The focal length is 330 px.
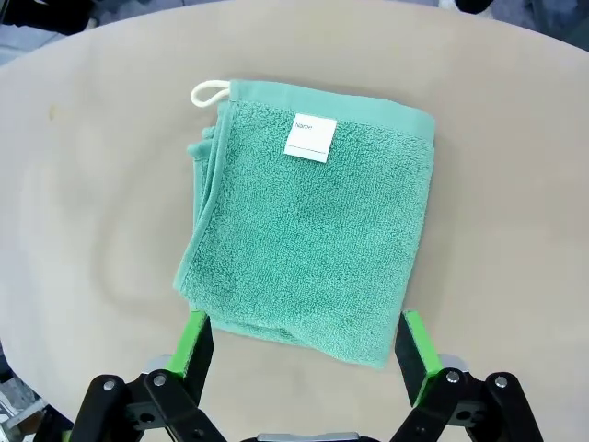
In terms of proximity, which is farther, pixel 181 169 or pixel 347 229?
pixel 181 169

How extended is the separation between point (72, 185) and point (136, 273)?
137 millimetres

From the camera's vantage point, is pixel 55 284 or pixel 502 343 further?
pixel 55 284

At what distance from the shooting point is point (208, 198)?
0.819 ft

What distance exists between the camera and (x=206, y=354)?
0.404 ft

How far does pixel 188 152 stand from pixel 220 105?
0.05 m

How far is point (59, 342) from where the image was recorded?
1.257ft

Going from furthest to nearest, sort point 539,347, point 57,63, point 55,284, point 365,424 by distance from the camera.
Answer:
point 55,284 > point 57,63 > point 365,424 > point 539,347

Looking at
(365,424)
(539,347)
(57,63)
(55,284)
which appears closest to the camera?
(539,347)

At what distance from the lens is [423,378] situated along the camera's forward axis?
0.09 metres

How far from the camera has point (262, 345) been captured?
0.28 meters

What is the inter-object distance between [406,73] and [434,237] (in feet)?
0.40

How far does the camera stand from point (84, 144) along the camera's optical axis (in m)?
0.31

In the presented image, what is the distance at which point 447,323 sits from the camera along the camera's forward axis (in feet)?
0.77

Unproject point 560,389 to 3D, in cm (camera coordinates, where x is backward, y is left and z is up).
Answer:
(-21.2, -24.5, -15.0)

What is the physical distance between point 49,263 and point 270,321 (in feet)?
1.10

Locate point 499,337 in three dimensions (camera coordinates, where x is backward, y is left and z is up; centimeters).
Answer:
(-22.5, -16.4, -8.8)

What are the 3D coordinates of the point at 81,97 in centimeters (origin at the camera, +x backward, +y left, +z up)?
(-30.1, 24.5, 14.9)

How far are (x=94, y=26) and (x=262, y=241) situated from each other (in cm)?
185.6

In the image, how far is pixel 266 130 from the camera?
0.23 metres

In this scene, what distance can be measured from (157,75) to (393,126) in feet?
0.71

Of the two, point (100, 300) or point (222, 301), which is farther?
point (100, 300)

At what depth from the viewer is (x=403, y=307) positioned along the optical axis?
9.56 inches
